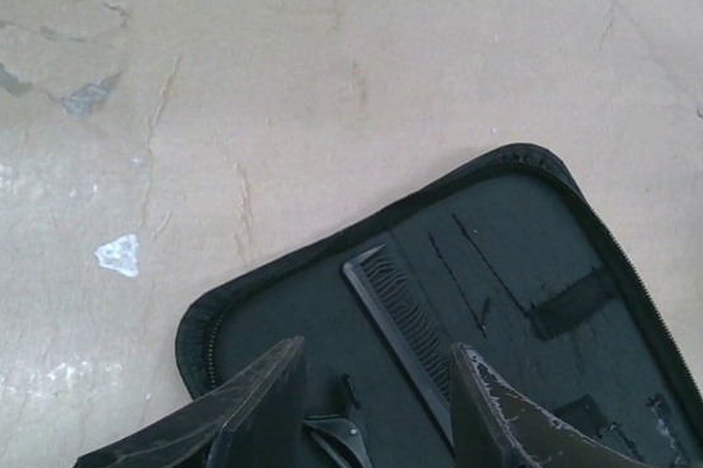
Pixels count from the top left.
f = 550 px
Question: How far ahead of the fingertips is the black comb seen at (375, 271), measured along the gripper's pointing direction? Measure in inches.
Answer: 3.2 in.

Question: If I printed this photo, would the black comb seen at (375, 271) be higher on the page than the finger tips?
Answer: Yes.

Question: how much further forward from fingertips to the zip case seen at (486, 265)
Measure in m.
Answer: 0.095 m.

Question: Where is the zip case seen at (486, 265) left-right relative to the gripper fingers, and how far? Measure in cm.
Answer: Right: 4.7 cm.

